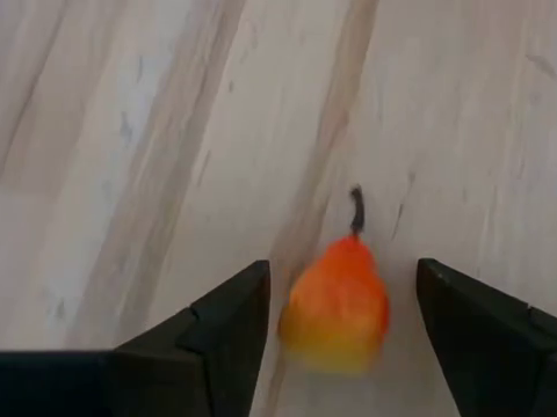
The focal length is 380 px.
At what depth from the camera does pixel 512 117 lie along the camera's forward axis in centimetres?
11.2

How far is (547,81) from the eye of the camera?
11.1cm

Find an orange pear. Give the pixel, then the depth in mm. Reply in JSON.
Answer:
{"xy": [335, 304], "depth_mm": 91}

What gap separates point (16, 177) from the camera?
0.477 feet

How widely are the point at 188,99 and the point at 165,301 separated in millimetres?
70

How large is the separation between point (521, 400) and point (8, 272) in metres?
0.157

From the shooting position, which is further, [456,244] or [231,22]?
[231,22]

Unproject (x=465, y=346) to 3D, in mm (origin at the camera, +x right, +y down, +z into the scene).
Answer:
(40, 30, 77)

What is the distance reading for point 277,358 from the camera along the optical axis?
4.48 inches

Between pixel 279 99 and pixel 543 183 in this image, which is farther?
pixel 279 99

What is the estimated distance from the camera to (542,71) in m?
0.112

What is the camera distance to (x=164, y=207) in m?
0.131

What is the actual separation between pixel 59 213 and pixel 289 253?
3.32 inches

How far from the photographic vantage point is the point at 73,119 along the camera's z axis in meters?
0.145

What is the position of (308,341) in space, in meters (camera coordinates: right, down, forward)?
(0.008, 0.033, 0.093)

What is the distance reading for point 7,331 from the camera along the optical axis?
135 mm

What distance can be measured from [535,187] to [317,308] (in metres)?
0.076

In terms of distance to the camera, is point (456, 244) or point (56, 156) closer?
point (456, 244)
